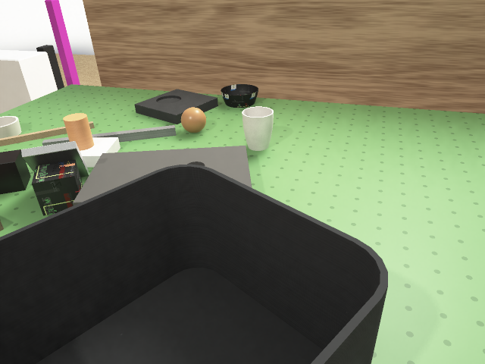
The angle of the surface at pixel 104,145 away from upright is 89 deg.
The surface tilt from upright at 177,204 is 0 deg.
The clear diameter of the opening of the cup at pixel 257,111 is 0.04 meters.
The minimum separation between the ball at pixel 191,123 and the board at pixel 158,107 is 0.03 meters.
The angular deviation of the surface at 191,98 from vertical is 90 deg.
